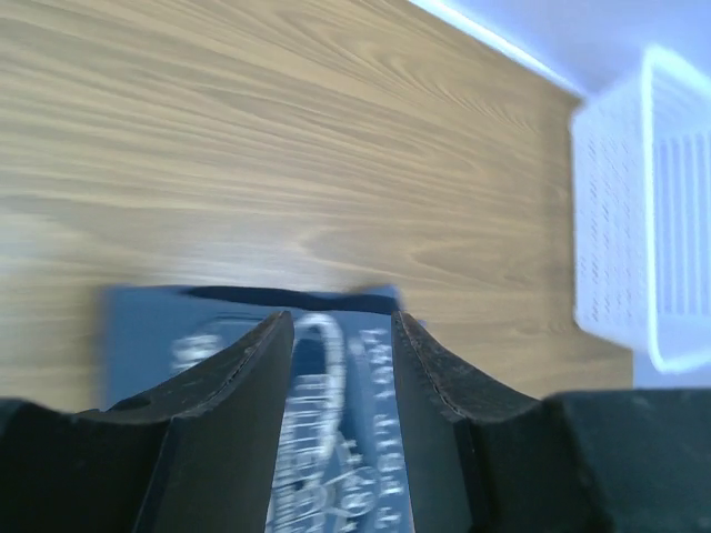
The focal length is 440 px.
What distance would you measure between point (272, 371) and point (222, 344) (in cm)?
15.7

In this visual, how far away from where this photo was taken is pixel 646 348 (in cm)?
45.0

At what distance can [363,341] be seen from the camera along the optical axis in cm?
32.4

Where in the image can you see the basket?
(657,222)

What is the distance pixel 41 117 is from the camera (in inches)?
9.37

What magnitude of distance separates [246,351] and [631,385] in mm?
700

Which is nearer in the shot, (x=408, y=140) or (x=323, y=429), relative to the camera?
(x=323, y=429)

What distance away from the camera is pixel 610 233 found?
0.488 metres

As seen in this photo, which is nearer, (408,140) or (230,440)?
(230,440)

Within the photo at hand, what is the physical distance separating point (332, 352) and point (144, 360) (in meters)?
0.121

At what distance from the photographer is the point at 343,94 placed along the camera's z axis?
35.4cm

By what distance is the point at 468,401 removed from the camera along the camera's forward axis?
7.2 cm

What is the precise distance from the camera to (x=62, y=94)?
244 mm

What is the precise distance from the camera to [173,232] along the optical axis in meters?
0.276

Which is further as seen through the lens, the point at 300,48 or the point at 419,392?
the point at 300,48

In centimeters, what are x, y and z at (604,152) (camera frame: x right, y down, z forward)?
(28.2, -13.8, 49.3)

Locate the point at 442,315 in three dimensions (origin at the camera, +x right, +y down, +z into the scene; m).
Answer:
(0.080, 0.041, 0.413)

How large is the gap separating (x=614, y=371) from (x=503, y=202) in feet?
1.076
